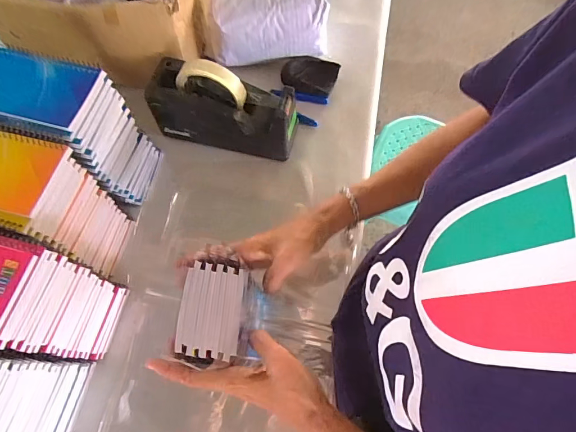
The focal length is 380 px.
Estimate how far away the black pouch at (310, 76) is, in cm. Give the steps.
Endpoints: (281, 70), (337, 80)
Physical size: about 9.5 cm
Size in pixels = sqrt((337 - 281)^2 + (80 - 70)^2) = 57 px
Distance = focal length * physical size / size in pixels = 380 * 9.5 / 57 = 63.3 cm
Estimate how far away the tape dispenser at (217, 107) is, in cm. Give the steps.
Endpoints: (145, 92), (296, 124)
Physical size: about 22.4 cm
Size in pixels = sqrt((296 - 145)^2 + (124 - 92)^2) = 154 px
Distance = focal length * physical size / size in pixels = 380 * 22.4 / 154 = 55.3 cm
